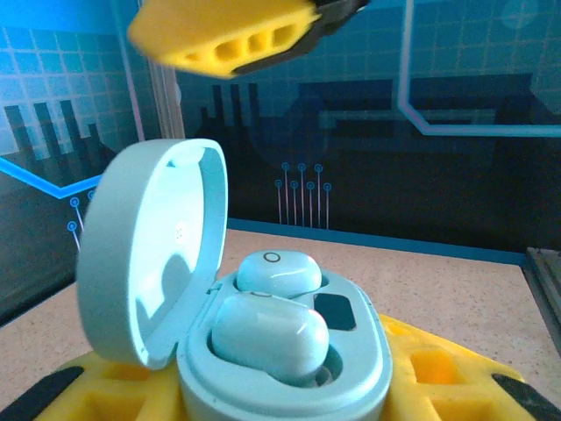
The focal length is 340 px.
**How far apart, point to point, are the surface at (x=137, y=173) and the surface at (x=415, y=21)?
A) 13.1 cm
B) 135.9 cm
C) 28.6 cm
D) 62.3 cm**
D

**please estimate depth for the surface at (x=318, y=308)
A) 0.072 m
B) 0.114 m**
A

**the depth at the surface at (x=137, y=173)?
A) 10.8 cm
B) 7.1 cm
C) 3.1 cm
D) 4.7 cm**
D

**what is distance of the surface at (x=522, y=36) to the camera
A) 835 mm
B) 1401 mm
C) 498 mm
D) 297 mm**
C

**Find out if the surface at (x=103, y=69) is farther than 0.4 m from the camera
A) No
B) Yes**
B

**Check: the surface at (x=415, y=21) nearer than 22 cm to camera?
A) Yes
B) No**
B

